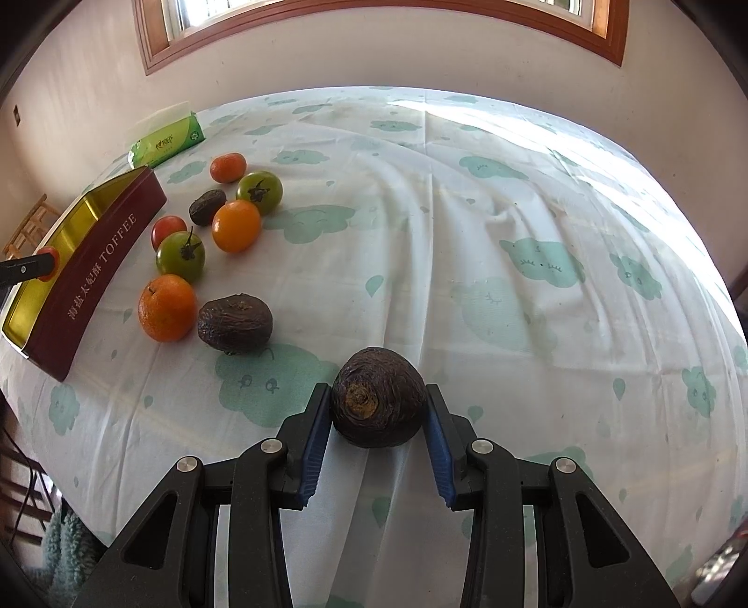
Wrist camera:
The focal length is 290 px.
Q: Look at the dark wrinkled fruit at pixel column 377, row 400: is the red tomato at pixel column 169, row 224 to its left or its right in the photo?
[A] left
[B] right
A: [A]
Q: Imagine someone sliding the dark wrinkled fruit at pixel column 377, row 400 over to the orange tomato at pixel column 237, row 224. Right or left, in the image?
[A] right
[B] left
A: [B]
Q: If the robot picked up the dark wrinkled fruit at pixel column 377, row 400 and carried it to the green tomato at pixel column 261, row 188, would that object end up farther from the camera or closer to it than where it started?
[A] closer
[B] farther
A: [B]
